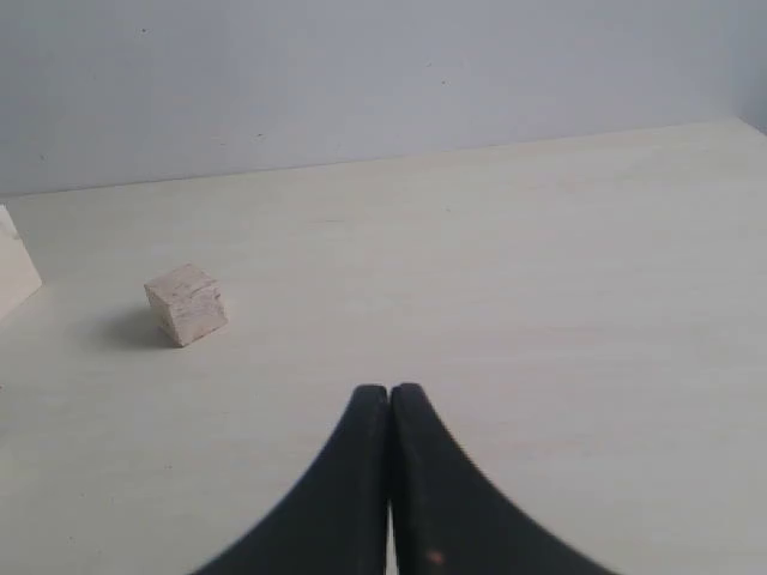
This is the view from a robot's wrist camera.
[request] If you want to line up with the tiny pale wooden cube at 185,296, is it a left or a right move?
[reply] left
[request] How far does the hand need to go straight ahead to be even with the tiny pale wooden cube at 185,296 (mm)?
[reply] 288 millimetres
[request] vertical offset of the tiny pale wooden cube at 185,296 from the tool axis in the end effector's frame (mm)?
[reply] down: 95 millimetres
